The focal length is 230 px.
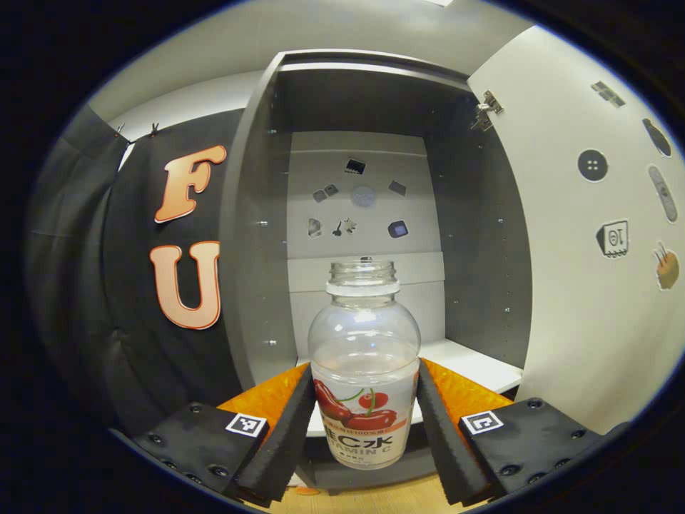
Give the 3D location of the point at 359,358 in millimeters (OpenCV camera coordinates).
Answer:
(7, 55, 101)

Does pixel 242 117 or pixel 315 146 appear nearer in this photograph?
pixel 242 117

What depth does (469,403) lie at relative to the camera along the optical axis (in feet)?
0.238

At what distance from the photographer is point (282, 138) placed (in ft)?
1.287

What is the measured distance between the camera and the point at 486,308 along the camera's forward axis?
34.6 centimetres

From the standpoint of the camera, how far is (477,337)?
1.202ft

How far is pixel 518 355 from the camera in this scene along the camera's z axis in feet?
0.809

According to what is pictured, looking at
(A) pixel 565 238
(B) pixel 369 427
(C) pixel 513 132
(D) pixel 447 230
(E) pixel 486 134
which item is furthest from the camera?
(D) pixel 447 230

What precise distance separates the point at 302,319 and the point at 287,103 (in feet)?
1.713

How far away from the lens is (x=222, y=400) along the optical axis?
58.8 centimetres

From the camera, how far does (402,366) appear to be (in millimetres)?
102

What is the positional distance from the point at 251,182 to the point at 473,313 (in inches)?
17.63

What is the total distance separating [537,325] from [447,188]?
0.381m

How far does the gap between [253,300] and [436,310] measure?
0.421 meters

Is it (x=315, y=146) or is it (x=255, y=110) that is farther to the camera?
(x=315, y=146)

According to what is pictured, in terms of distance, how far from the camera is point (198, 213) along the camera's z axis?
2.157ft

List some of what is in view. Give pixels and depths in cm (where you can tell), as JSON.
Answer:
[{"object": "open grey cabinet", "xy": [364, 178], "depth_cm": 53.0}, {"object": "white shelf", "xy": [472, 360], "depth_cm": 33.6}, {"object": "clear bottle", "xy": [364, 357]}, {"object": "cabinet door", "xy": [593, 250]}]

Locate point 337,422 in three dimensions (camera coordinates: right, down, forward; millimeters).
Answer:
(-7, 110, 102)
